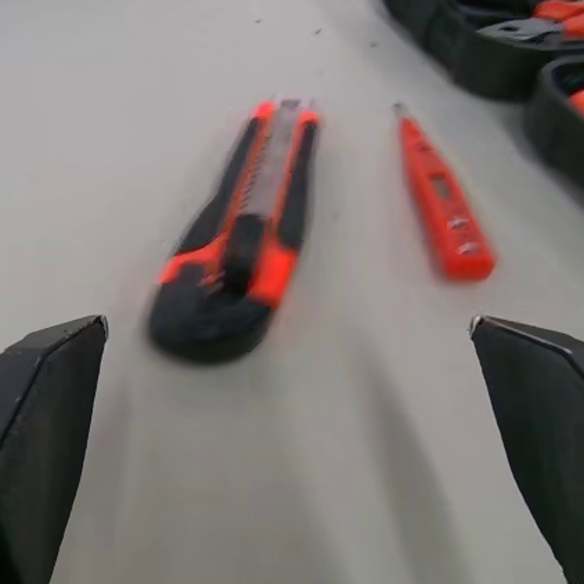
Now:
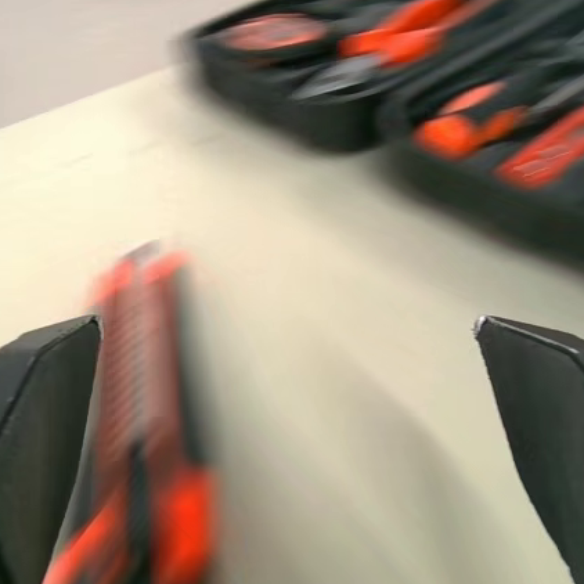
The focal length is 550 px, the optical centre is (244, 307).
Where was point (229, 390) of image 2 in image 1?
[327, 223]
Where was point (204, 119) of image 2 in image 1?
[377, 28]
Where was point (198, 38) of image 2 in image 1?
out of view
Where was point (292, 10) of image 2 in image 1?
out of view
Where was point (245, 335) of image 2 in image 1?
[354, 193]
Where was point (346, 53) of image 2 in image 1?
[531, 13]
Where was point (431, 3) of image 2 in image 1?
out of view
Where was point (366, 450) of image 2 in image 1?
[419, 300]
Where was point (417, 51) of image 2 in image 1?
out of view
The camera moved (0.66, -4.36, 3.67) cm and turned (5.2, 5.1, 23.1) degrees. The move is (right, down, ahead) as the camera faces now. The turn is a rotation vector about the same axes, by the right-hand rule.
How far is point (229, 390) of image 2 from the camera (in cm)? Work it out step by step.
In image 1: (327, 223)
Lens distortion: small
Without the rotation = (327, 223) rotated by (-5.2, -5.1, -23.1) degrees = (249, 257)
Parallax in y = 257 − 390 = -133 px
Pixels from centre = 257 − 307 = -50 px
Depth = (focal length × move down − pixels from centre × move ahead) / parallax = (550 × (-4.36) − (-50) × 3.67) / (-133) = (-2398 − (-183.5)) / (-133) = -2214.5 / (-133) = 16.7 cm
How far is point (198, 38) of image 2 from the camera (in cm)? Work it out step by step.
In image 1: out of view, so can't triangulate
Estimated depth ≈ 29.3 cm
